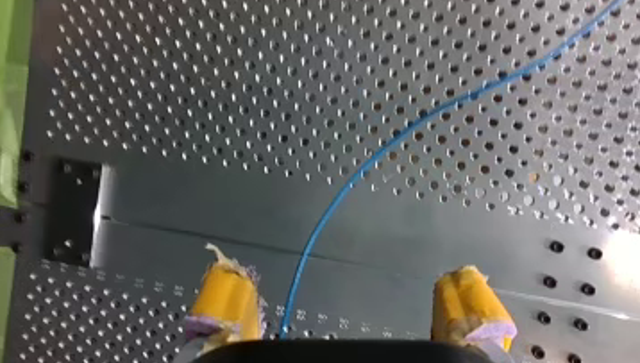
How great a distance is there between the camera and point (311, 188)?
0.48 m

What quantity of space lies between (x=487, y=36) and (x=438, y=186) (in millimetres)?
132

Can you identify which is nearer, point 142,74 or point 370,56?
point 370,56

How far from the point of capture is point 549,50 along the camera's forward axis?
1.462 ft

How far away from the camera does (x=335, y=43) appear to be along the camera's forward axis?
0.48 m

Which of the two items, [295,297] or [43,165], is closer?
[295,297]

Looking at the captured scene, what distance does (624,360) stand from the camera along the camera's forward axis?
43.3 centimetres

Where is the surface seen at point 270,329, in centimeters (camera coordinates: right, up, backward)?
(-4.5, -13.7, -49.3)

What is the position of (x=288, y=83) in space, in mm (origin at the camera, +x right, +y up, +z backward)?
(-28, 88, -489)

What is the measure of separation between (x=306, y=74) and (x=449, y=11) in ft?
0.44

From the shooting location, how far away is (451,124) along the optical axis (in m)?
0.46

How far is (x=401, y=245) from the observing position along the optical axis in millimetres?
469

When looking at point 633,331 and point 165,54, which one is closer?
point 633,331

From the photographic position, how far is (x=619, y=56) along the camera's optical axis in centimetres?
43.5

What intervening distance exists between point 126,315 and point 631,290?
45.2cm

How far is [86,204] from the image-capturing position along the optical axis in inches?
20.57

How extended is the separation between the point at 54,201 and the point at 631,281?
0.53 m
